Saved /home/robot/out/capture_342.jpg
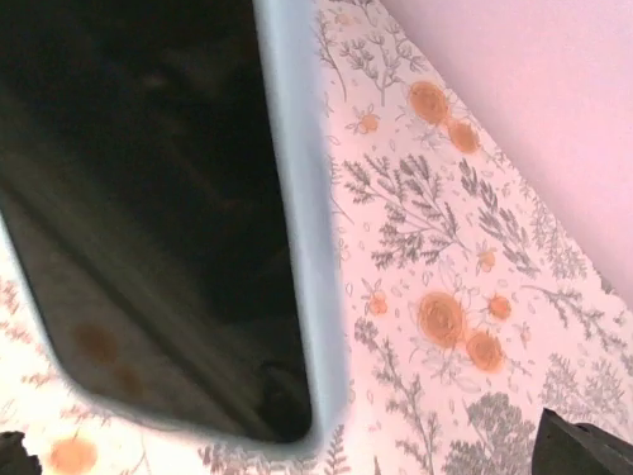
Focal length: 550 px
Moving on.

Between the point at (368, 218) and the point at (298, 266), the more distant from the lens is the point at (368, 218).
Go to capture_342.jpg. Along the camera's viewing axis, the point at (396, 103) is 442 mm out.
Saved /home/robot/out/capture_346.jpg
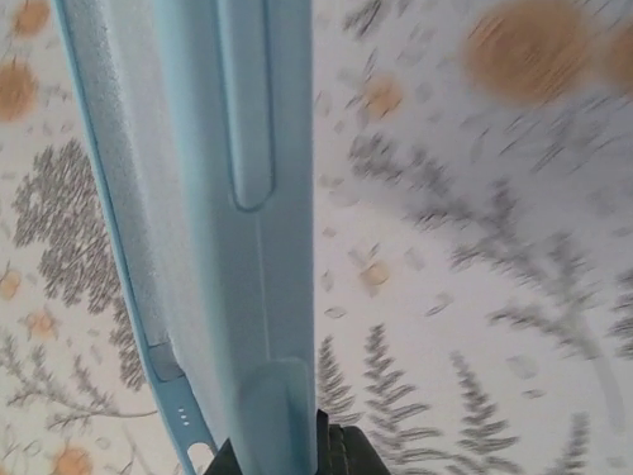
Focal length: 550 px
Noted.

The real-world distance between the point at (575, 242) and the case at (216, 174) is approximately 160 mm.
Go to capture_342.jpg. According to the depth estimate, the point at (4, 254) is 284 mm from the camera.
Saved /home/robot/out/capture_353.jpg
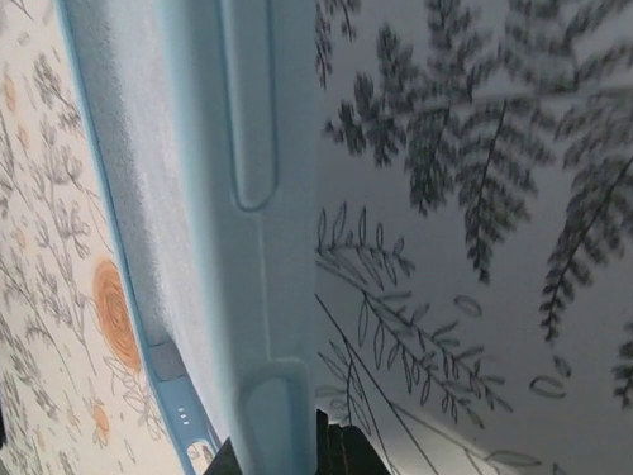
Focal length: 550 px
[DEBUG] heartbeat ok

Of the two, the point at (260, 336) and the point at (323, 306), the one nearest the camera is the point at (260, 336).
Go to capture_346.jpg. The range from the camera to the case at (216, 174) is 57 mm.
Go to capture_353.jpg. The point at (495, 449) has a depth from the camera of 91 mm.
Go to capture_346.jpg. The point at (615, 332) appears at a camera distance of 177 mm.
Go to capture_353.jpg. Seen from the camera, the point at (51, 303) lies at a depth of 238 mm.
